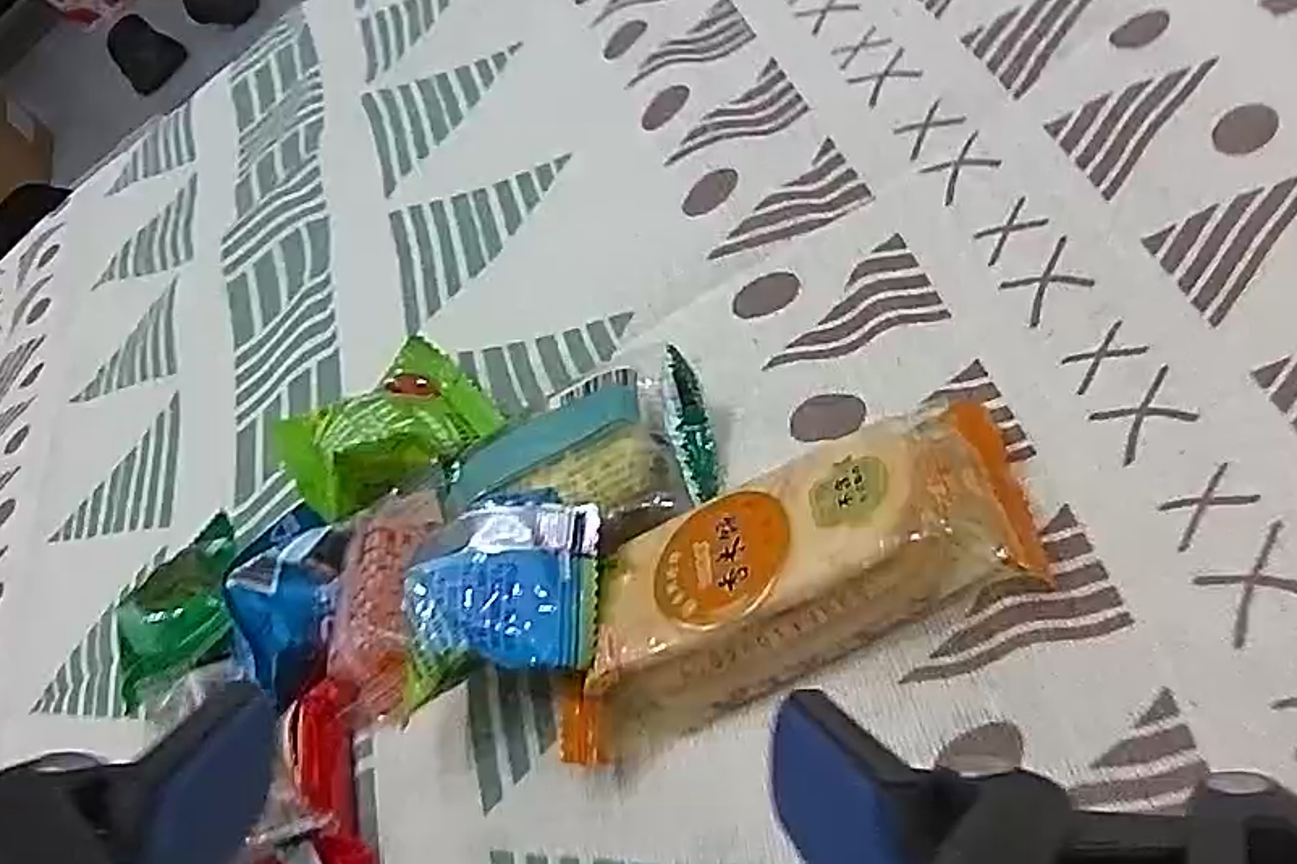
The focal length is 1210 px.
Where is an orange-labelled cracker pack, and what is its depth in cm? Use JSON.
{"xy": [874, 528], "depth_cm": 21.7}
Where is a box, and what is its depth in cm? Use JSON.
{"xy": [12, 156], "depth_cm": 204.9}
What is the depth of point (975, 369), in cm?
25.5
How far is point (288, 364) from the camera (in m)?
0.428
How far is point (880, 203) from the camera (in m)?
0.298
